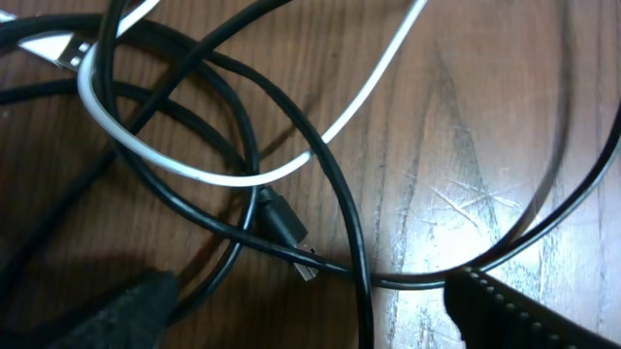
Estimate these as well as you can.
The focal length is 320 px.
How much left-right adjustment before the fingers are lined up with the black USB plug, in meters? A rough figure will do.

About 0.01 meters left.

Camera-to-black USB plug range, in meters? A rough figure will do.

About 0.11 meters from the camera.

